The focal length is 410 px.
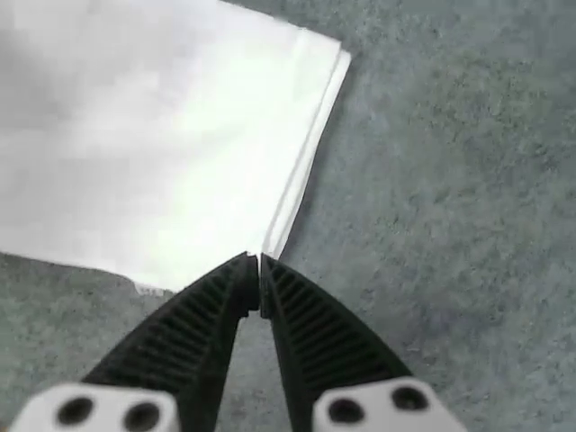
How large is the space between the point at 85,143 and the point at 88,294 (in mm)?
88

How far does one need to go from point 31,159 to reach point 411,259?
0.207 metres

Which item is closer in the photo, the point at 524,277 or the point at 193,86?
the point at 193,86

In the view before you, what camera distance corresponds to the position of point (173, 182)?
0.694ft

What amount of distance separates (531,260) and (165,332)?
0.714 feet

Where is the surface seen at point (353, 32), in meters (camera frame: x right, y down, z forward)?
(0.033, -0.082, 0.190)

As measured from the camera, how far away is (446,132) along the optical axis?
0.676 ft

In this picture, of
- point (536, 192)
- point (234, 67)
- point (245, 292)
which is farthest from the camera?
point (536, 192)

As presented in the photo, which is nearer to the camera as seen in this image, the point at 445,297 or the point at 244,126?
the point at 244,126

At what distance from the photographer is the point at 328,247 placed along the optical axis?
0.744 feet

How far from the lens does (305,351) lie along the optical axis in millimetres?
92

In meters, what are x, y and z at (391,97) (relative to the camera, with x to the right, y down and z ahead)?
(0.053, -0.055, 0.200)

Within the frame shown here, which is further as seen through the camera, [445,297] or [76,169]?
[445,297]

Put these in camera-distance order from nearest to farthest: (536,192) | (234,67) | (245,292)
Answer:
(245,292) → (234,67) → (536,192)

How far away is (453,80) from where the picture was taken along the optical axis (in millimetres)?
198

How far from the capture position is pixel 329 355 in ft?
0.296

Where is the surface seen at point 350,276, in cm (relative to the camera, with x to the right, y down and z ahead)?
(3.9, 3.8, 23.4)

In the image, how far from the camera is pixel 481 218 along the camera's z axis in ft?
0.732

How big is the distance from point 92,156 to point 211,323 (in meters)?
0.142

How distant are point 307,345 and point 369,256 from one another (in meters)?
0.143

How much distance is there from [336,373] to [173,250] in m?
0.157

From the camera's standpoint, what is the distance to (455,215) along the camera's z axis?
0.729 ft

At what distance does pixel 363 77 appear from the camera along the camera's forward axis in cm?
19.6
